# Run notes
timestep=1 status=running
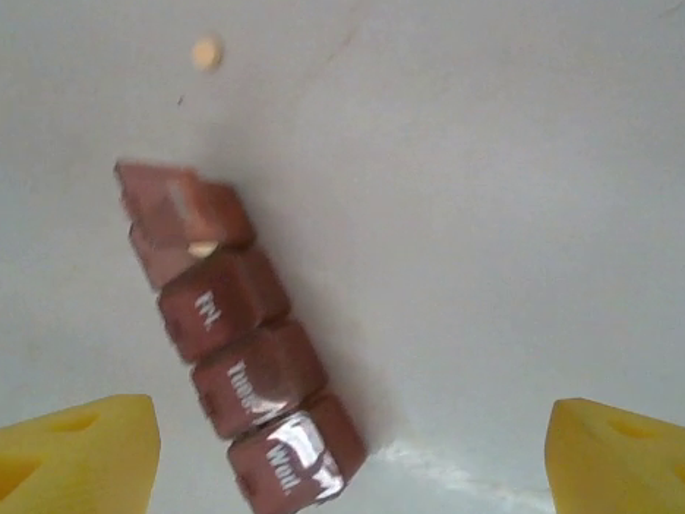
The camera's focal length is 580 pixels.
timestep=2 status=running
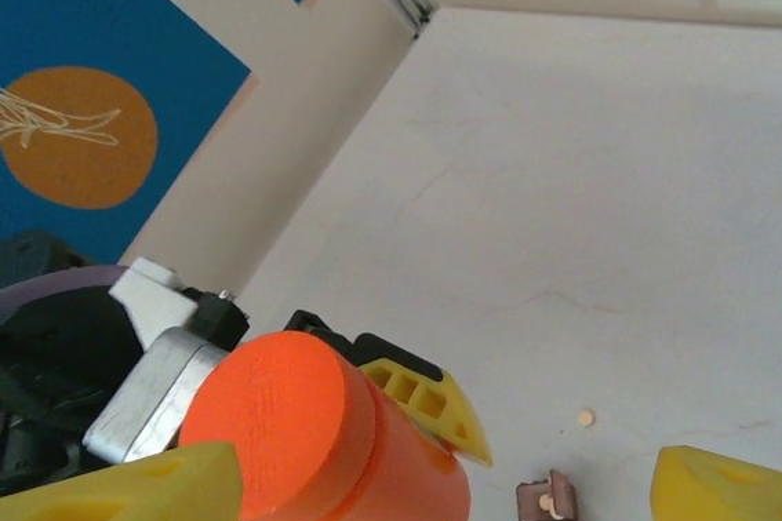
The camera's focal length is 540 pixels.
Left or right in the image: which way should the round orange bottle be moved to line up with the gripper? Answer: Right.
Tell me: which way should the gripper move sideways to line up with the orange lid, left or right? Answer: Left.
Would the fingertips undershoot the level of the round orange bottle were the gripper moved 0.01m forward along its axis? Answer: Yes.
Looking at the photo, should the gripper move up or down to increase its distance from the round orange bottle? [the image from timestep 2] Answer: Up.
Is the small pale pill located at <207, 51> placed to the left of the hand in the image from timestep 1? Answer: Yes.
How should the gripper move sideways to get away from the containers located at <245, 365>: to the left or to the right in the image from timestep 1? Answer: Right.
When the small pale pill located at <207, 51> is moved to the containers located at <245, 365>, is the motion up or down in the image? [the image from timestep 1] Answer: Down.
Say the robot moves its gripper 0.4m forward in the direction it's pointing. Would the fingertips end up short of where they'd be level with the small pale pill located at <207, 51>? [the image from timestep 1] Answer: No.
